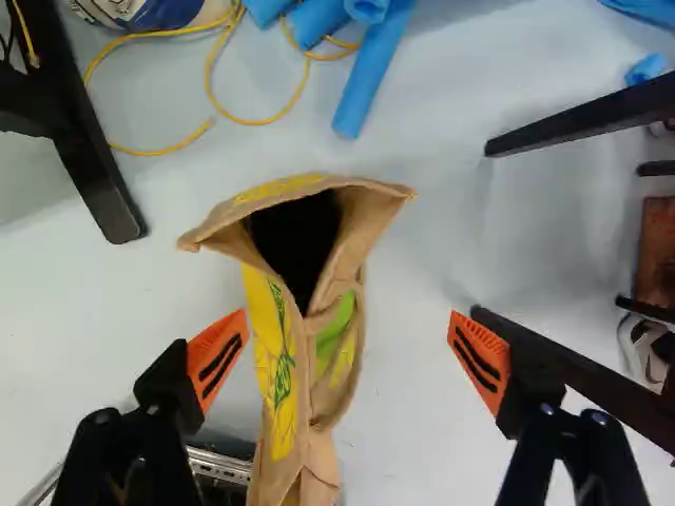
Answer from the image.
Question: distance camera the point at (283,380)
Use a full sentence.
Answer: The point at (283,380) appears at a camera distance of 15.5 in.

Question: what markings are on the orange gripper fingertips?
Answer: each one has two dark stripes on it.

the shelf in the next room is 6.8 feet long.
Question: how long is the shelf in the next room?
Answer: the shelf in the next room is 6.8 feet long.

Question: Distance of pixel (119,415) from the lens? Use a full sentence.
Answer: The image puts pixel (119,415) at a depth of 4.2 in.

Question: Which is nearer to the camera, would you say: pixel (134,155) or pixel (346,454)? Use a full sentence.
Answer: In this photo, of pixel (134,155) and pixel (346,454), the one closer to the camera is pixel (134,155).

Question: Range to pixel (410,61)? Use a full sentence.
Answer: The range from the camera to pixel (410,61) is 20.2 in.

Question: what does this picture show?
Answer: it shows a robot gripper's orange-tipped fingers on either side of an open brown paper bag on a pale surface.

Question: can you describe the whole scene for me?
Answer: an open brown paper bag with yellow and green printing sits on a pale surface, between two black gripper arms with orange tips. blue tubes and a loose yellow cord are near the top, and dark leg-like bars come in from the sides. part of a shoe shows at the right edge.

